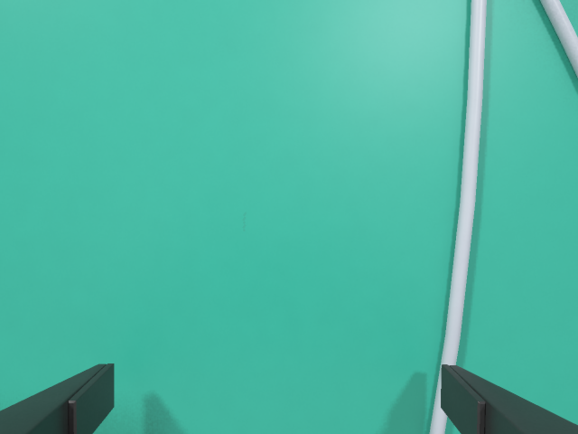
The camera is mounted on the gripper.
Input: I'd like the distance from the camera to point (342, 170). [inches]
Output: It's 6.4 in away.
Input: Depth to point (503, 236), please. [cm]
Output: 16.7 cm from the camera.
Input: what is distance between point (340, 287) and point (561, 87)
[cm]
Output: About 10.4 cm, straight-line.
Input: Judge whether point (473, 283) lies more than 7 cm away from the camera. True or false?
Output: true
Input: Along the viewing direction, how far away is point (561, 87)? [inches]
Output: I'd say 6.5 in.
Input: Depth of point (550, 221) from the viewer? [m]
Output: I'd estimate 0.167 m.
